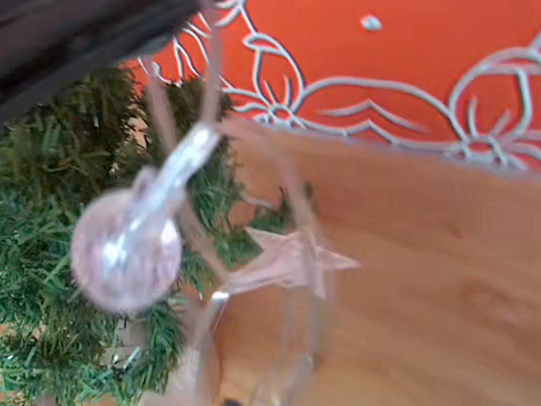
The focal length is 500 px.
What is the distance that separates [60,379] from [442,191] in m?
0.448

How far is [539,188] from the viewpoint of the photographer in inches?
23.08

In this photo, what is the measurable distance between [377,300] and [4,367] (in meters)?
0.343

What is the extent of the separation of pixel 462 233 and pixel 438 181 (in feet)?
0.237

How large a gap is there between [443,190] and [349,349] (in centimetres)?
21.1

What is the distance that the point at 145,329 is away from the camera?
288 millimetres

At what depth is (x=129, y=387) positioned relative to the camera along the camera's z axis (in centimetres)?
28.7

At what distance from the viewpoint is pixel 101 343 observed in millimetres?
272

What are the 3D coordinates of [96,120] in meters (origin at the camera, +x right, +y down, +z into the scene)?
(-0.093, -0.041, 0.251)

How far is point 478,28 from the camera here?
554 mm

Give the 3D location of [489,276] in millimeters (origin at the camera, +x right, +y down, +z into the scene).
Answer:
(180, 57, 515)

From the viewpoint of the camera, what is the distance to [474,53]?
0.572 m

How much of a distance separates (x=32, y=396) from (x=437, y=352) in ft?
1.073

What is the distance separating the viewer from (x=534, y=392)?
442 mm

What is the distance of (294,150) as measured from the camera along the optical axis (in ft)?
2.176

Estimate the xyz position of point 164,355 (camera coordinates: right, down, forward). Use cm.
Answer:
(-6.4, 8.3, 29.6)

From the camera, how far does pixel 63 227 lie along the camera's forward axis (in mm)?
229

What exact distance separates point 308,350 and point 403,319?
0.085 metres
